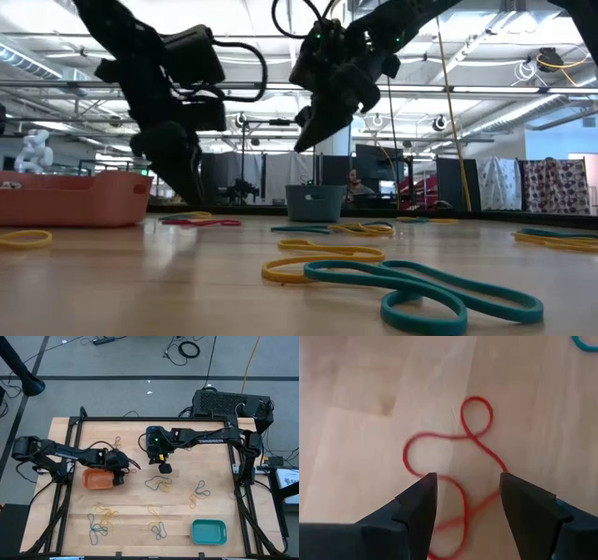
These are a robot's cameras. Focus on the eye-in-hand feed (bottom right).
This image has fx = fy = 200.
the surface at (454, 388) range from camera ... 0.14 metres.
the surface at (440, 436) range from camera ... 0.14 metres.
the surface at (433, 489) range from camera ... 0.09 metres.
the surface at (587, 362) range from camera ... 0.13 metres.
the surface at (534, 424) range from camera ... 0.13 metres.
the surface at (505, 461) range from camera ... 0.13 metres.
